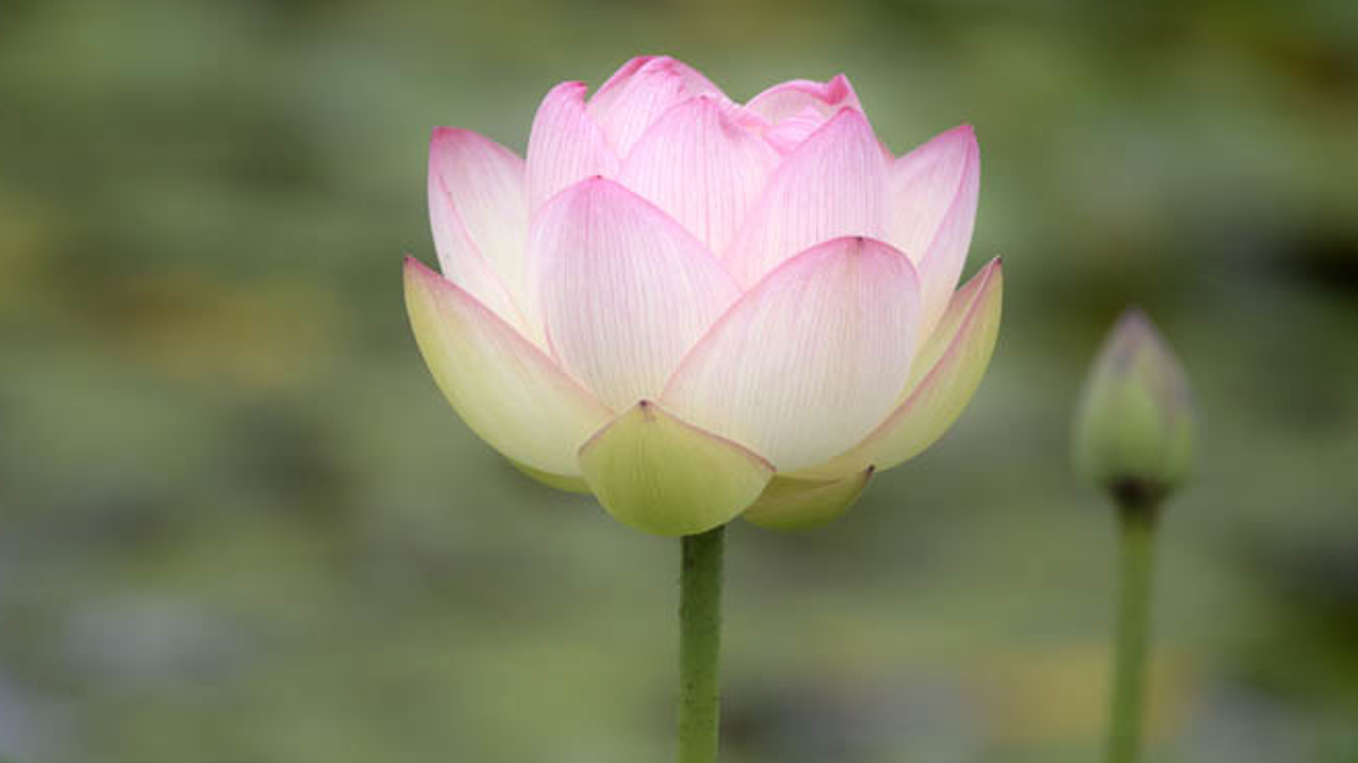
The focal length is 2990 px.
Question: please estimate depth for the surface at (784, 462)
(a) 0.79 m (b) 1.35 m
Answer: (a) 0.79 m

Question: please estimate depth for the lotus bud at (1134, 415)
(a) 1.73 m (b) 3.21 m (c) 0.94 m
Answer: (c) 0.94 m

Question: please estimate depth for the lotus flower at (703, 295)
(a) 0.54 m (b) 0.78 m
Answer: (b) 0.78 m

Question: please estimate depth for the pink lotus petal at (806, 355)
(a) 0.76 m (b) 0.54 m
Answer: (a) 0.76 m

